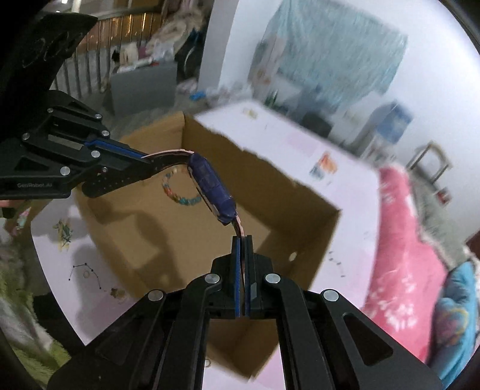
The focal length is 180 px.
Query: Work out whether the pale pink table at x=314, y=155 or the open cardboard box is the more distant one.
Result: The pale pink table.
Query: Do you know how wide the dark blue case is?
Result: 15 millimetres.
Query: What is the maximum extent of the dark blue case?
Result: 51 millimetres.
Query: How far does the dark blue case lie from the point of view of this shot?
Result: 110 millimetres.
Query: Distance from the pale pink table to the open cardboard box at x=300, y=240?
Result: 299 millimetres.
